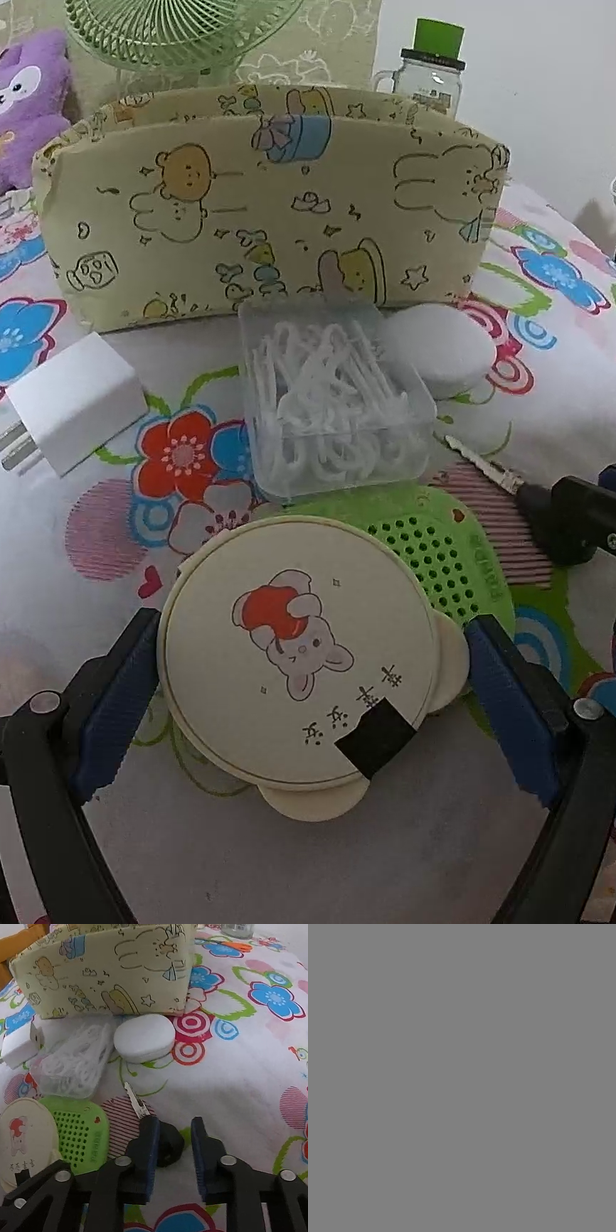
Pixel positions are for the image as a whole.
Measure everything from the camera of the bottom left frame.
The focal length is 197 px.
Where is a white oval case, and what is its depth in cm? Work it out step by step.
Location: (145, 1037)
Endpoints: (115, 1046), (175, 1031)
Size in pixels = √((175 - 115)² + (1046 - 1031)²) = 62 px
Physical size ≈ 5.5 cm
Depth = focal length × physical size / size in pixels = 197 × 5.5 / 62 = 17.5 cm
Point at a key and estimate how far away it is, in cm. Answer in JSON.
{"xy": [171, 1142], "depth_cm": 12.0}
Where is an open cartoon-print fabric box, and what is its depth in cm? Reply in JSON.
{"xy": [111, 973], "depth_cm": 15.6}
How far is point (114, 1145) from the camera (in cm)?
13.2
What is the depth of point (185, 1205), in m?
0.107
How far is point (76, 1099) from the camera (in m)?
0.144
